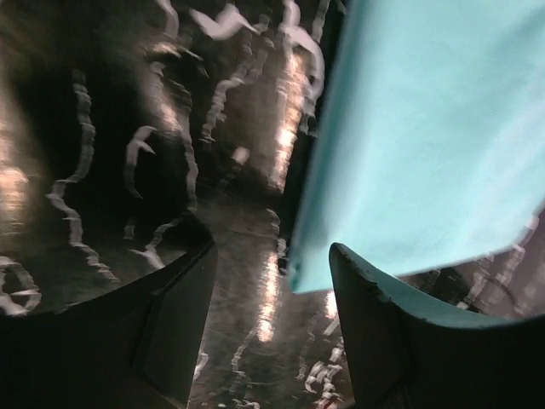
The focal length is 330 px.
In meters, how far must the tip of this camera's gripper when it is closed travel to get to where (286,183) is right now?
0.032

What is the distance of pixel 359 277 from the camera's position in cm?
10.3

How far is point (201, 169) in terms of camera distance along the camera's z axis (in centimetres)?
13.1

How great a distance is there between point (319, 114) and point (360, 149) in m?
0.025

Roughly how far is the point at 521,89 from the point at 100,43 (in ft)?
0.649

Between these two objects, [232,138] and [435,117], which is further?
[435,117]

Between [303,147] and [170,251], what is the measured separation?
0.242 feet

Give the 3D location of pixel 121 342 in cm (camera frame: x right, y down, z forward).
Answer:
(-3.0, 2.7, 6.5)

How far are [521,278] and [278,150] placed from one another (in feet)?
1.271

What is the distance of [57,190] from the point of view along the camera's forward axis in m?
0.110

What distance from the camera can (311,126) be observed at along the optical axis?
0.145 metres

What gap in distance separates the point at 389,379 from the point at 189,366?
7.2cm

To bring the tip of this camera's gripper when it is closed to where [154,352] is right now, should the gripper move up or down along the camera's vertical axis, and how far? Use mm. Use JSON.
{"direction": "down", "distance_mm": 17}

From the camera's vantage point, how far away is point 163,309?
0.289ft

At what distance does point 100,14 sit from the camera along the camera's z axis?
0.307 ft

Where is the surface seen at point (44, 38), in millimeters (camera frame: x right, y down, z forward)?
(-63, -46, 90)

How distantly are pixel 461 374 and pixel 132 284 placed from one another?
8.2cm

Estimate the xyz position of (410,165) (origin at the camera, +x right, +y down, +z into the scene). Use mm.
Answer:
(71, -22, 171)

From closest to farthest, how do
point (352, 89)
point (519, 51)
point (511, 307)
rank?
point (352, 89), point (519, 51), point (511, 307)

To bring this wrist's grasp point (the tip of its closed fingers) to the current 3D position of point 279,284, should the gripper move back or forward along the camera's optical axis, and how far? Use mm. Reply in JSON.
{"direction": "forward", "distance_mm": 37}

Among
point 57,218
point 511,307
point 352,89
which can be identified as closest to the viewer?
point 57,218

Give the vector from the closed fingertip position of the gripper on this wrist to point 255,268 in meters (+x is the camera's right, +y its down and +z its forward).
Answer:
(-0.007, 0.012, 0.022)

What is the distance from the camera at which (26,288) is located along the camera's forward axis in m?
0.121

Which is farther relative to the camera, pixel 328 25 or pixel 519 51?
pixel 519 51

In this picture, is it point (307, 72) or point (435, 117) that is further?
point (435, 117)

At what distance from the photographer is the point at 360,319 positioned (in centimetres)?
10.1

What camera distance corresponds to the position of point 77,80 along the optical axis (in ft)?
0.322
